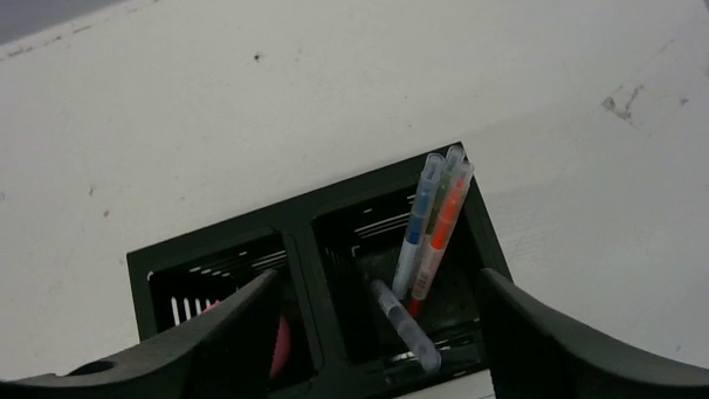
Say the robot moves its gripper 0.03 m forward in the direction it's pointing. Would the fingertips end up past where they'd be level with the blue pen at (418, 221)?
No

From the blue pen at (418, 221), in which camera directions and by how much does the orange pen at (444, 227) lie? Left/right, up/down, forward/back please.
Right by 0.013 m, then down by 0.003 m, then back by 0.003 m

